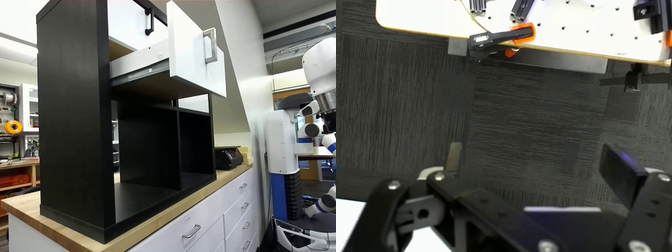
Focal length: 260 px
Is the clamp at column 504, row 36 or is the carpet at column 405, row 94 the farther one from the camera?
the carpet
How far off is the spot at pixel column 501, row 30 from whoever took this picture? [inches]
16.4 in
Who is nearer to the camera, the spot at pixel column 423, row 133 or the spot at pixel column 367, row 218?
the spot at pixel column 367, row 218
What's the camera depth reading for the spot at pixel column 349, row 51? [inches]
42.5 in
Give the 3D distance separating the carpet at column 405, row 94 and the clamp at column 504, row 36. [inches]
33.4 in
